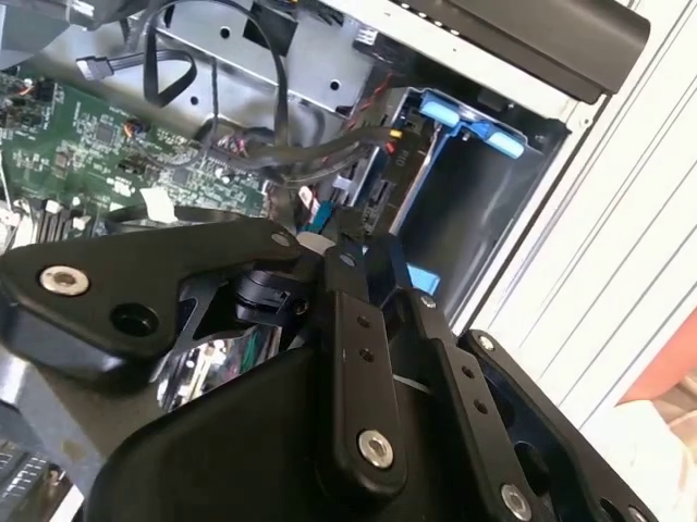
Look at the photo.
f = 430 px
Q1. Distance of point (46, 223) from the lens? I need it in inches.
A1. I'd say 12.5 in.

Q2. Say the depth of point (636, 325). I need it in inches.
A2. About 16.1 in.

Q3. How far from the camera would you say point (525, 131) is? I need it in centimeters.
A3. It's about 18.9 cm away.

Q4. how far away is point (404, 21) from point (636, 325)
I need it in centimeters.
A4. Just about 39.0 cm.

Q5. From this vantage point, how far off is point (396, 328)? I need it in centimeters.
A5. Point (396, 328) sits about 11.9 cm away.

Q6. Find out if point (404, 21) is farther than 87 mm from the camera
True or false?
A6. True

